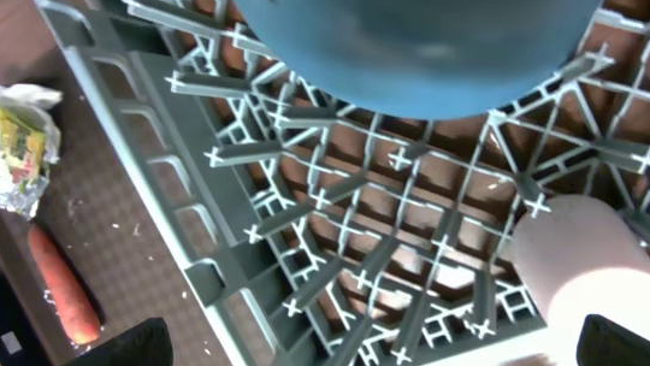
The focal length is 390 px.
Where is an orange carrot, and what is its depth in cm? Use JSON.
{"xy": [78, 317], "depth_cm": 40.2}
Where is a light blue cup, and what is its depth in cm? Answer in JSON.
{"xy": [426, 55], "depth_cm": 15.6}
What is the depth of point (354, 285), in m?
0.34
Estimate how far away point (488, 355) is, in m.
0.29
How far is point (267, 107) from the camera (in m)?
0.31
